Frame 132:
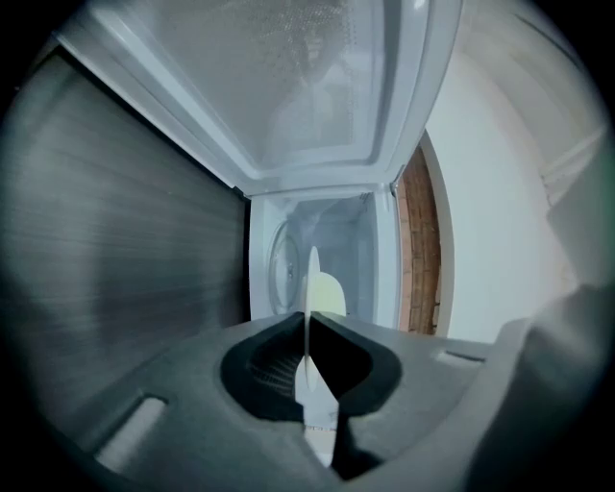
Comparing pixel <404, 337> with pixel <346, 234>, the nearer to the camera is pixel <404, 337>.
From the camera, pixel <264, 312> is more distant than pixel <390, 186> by 3.3 centimeters.
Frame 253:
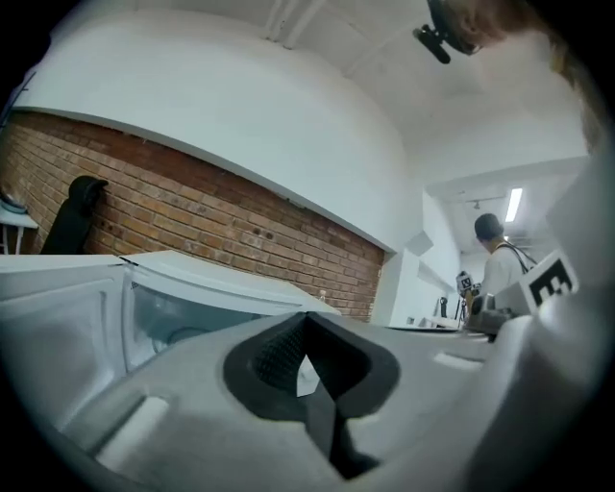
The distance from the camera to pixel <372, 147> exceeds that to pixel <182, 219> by 51.8 centimeters.
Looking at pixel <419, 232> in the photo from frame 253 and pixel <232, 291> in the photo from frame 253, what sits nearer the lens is pixel <232, 291> in the photo from frame 253.
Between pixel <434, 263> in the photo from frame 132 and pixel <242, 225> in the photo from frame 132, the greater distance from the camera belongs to pixel <434, 263> in the photo from frame 132.
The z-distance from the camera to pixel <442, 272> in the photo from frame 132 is 53.8 centimeters.
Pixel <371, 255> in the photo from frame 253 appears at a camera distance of 119.7 centimeters.
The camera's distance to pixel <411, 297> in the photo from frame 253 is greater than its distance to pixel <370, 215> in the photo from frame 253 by 31.7 centimeters.
